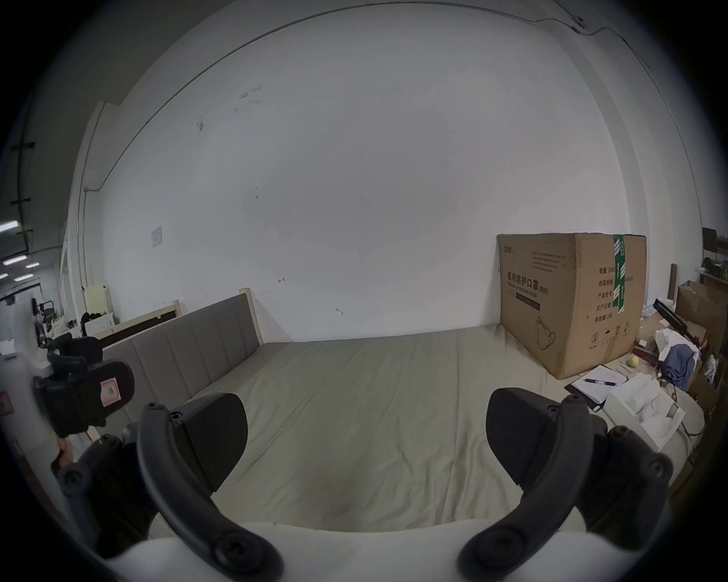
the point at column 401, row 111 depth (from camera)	0.92 meters.
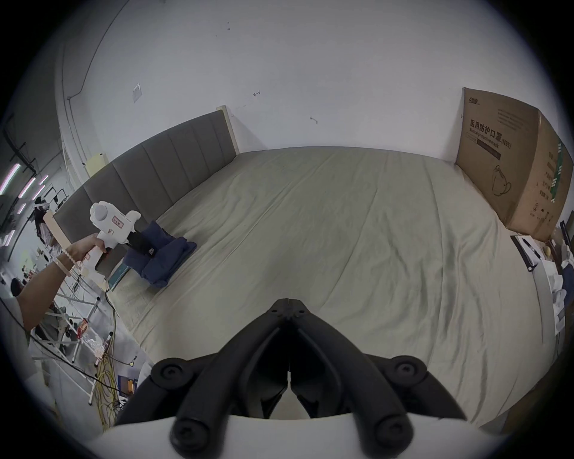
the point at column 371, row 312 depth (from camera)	0.25 meters.
